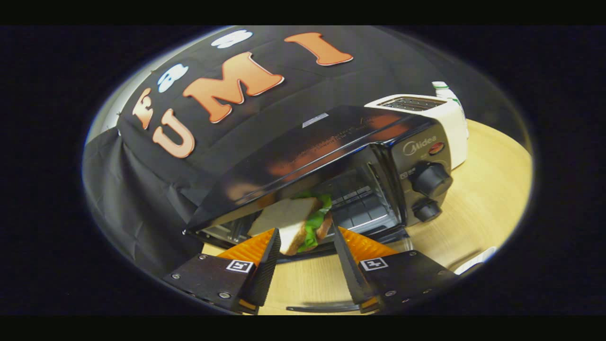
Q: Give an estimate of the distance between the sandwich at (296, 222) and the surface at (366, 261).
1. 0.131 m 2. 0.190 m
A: 1. 0.131 m
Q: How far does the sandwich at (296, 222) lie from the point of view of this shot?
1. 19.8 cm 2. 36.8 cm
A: 1. 19.8 cm
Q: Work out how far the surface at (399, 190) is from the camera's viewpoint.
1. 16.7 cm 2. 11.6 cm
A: 2. 11.6 cm
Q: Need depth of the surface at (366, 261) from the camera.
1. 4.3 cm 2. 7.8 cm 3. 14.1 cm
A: 2. 7.8 cm
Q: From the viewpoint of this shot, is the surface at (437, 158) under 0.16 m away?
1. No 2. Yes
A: 2. Yes
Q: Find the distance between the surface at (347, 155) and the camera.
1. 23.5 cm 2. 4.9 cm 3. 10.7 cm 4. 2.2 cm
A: 3. 10.7 cm
